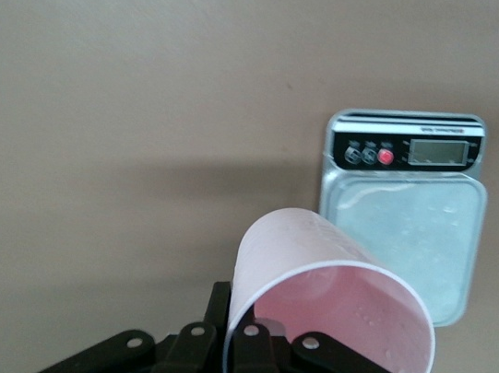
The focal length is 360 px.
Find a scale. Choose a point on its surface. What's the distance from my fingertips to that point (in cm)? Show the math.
Where the fingertips would meet: at (233, 304), depth ≈ 16.4 cm
Scale: at (403, 191), depth ≈ 29.6 cm
Forward = object depth − fingertip depth = 29.6 − 16.4 = 13.2 cm
Right of the fingertips ≈ 13.3 cm
Down from the fingertips ≈ -4.4 cm
Straight-line distance = √(forward² + right² + down²) = √(13.2² + 13.3² + (-4.4)²) = 19.2 cm
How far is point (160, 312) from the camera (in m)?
0.326
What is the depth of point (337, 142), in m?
0.294
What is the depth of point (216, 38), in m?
0.277
